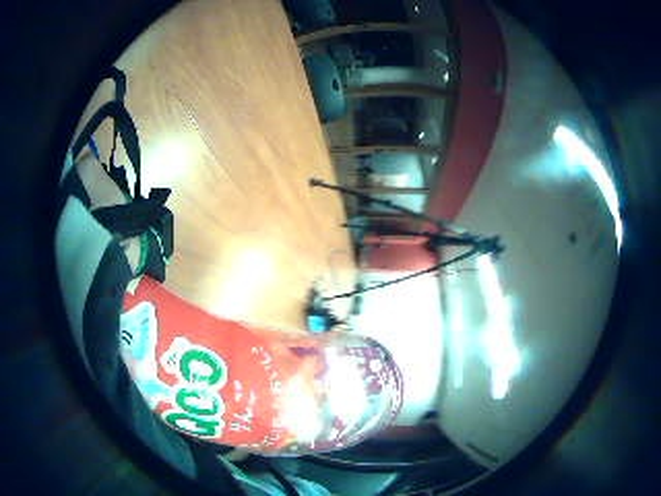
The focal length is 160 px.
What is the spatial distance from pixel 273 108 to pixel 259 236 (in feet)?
1.082

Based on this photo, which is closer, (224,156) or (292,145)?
(224,156)

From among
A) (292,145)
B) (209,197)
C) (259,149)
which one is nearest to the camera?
(209,197)

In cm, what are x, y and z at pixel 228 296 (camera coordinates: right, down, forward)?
(-21.0, 11.3, 25.6)

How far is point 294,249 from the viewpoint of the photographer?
0.491 metres

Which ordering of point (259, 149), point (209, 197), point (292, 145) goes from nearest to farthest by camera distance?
point (209, 197), point (259, 149), point (292, 145)

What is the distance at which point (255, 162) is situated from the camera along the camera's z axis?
29.0 cm

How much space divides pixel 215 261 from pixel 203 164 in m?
0.169

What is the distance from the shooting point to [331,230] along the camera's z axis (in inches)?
32.35

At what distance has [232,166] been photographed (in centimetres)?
23.8

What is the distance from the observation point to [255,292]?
0.332 metres

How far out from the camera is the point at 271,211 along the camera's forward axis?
37.3 cm

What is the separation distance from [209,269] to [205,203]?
11.4 centimetres

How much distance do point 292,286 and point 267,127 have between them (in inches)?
18.05

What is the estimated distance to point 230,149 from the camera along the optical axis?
223 millimetres

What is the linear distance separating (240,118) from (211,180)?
14.1 cm

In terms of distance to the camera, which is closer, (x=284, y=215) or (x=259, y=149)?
(x=259, y=149)

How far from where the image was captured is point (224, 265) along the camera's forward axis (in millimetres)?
252

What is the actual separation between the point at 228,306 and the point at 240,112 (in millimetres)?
386

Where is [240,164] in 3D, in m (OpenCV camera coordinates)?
(-0.185, -0.146, 0.256)

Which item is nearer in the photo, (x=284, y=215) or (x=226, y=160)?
(x=226, y=160)

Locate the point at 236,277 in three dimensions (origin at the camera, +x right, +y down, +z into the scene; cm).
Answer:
(-20.3, 8.0, 28.1)

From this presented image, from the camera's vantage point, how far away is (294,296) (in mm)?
492
